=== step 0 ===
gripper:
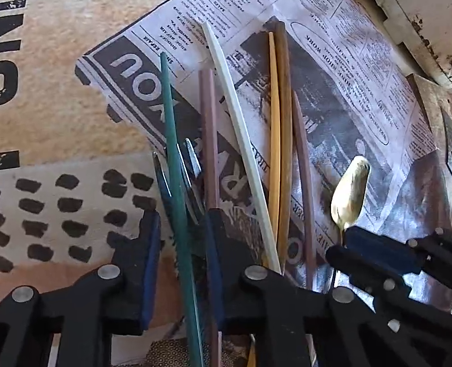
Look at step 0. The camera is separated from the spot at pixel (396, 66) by 27.1 cm.
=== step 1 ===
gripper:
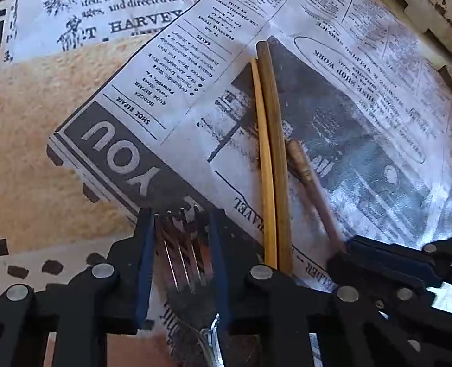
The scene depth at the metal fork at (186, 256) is 12.8 cm.
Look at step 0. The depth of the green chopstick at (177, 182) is 13.2 cm.
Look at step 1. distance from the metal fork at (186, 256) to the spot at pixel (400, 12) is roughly 33.5 cm
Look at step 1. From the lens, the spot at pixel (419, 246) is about 16.5 cm away.
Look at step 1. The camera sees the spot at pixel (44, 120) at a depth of 12.3 cm.
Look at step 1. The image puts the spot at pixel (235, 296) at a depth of 7.8 cm.
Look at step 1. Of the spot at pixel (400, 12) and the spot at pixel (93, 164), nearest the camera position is the spot at pixel (93, 164).
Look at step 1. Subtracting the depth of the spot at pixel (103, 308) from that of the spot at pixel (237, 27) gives 9.8 cm.
